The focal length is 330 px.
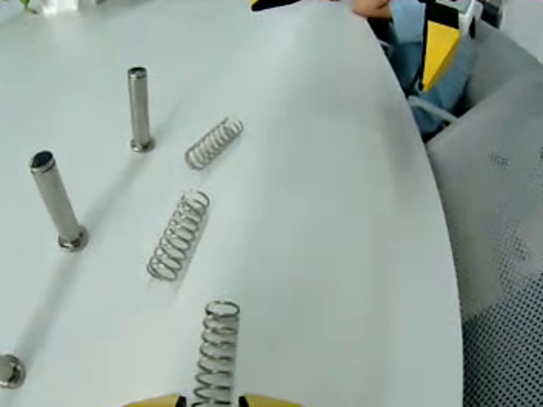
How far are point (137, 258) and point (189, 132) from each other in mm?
110

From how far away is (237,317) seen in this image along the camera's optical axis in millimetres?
143

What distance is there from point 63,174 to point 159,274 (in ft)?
0.33

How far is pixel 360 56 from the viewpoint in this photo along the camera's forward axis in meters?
0.45

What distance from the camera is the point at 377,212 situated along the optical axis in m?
0.21

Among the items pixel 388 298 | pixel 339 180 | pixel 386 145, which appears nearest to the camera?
pixel 388 298

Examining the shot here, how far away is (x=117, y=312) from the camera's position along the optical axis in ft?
0.43

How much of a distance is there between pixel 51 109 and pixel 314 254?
0.24 m

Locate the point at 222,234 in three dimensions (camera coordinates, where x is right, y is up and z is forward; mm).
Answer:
(-26, -16, 174)

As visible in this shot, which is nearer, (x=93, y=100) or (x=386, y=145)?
(x=93, y=100)

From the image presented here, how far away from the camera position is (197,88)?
275mm

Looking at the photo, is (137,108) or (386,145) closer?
(137,108)

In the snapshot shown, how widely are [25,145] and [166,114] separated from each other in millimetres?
113

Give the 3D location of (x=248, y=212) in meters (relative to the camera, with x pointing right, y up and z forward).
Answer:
(-0.013, -0.005, 0.188)

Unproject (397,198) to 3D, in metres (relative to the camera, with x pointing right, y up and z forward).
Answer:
(0.094, 0.006, 0.231)

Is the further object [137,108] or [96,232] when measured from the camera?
[137,108]

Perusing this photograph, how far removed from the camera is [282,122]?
0.859 feet

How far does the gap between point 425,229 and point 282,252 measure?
115mm

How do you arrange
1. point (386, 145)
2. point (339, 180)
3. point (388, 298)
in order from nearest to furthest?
point (388, 298), point (339, 180), point (386, 145)

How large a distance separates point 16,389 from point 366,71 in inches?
18.60

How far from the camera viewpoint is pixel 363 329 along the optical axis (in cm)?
15.4

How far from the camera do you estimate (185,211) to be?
17.4 centimetres

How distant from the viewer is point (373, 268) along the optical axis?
182mm
